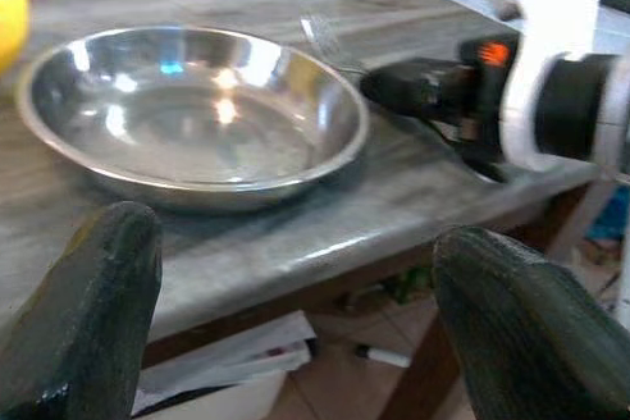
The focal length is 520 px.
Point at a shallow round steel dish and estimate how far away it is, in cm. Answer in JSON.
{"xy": [195, 114], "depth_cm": 28.4}
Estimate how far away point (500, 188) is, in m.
0.270
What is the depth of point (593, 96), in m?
0.208
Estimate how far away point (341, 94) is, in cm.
27.8
